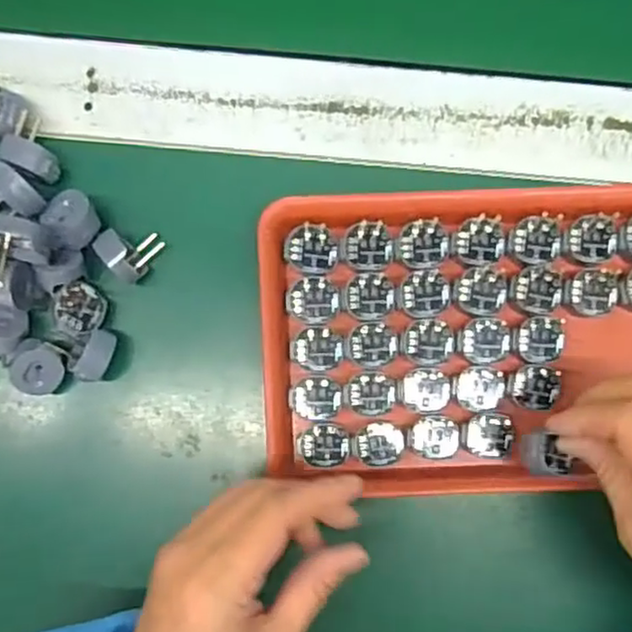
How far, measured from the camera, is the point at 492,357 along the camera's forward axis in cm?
35.4

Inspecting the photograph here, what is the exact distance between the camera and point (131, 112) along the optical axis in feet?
1.255

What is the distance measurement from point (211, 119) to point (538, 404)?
0.768 ft

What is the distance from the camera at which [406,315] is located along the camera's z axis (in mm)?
357

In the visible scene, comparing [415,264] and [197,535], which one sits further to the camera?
[415,264]

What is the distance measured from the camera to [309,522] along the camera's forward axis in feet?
0.978

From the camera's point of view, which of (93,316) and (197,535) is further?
(93,316)

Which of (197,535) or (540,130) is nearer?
(197,535)

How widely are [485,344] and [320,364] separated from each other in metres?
0.090

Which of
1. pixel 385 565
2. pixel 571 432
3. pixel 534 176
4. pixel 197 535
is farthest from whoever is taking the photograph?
pixel 534 176

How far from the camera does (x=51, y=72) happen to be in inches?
15.15

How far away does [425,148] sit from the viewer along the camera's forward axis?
0.378 m

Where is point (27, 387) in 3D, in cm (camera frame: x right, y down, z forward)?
(-15.3, 4.0, 34.9)

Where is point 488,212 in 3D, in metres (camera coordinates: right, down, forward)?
(0.092, -0.051, 0.361)

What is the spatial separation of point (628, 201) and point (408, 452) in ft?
0.577

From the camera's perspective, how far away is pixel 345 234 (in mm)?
360

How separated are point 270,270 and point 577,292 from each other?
16.5 centimetres

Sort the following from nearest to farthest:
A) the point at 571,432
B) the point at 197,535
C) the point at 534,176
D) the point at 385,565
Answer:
the point at 197,535 → the point at 571,432 → the point at 385,565 → the point at 534,176

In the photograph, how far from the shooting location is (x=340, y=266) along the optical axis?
361mm

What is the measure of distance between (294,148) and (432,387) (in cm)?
14.9

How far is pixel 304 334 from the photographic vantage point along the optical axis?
1.173ft

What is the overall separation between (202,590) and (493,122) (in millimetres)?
286

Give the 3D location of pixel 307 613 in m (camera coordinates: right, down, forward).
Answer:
(-0.003, 0.134, 0.273)
